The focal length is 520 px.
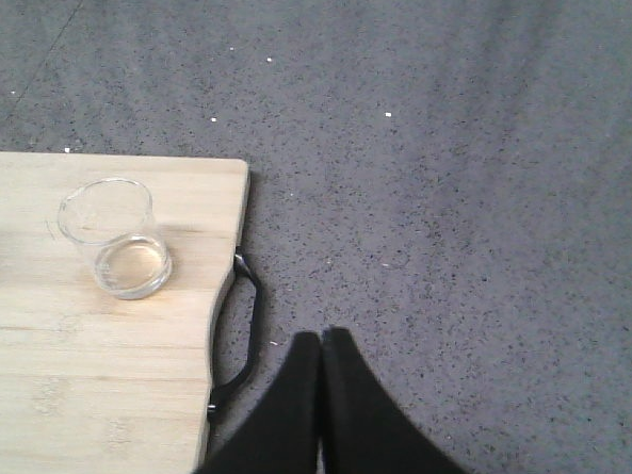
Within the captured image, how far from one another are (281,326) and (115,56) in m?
0.343

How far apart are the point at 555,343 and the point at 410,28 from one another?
1.203 ft

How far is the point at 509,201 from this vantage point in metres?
0.395

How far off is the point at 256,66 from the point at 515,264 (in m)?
0.306

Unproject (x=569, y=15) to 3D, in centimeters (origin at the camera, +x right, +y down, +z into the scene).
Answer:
(27.5, -24.1, 56.2)

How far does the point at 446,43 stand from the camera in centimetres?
53.0

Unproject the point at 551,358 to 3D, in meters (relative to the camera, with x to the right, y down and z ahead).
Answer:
(0.143, 0.073, 0.317)

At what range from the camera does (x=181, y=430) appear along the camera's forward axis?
27.4 cm

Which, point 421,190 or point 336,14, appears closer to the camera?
point 421,190

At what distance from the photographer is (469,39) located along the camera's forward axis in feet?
1.748

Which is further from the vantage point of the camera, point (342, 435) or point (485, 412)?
point (485, 412)

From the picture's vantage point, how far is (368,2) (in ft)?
1.897

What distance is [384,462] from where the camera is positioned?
6.9 centimetres

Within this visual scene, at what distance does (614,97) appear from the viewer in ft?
1.551

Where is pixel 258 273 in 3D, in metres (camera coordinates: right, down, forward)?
(-0.039, 0.025, 0.356)

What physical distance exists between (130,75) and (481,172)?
332 mm

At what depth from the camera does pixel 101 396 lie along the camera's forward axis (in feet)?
0.937

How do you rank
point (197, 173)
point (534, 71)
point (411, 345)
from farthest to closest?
point (534, 71) → point (197, 173) → point (411, 345)

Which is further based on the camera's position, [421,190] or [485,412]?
[421,190]

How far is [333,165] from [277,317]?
144 millimetres

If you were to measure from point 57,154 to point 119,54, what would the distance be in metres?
0.163

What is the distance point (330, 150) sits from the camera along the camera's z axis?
0.431 meters

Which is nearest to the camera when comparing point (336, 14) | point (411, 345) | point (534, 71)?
point (411, 345)
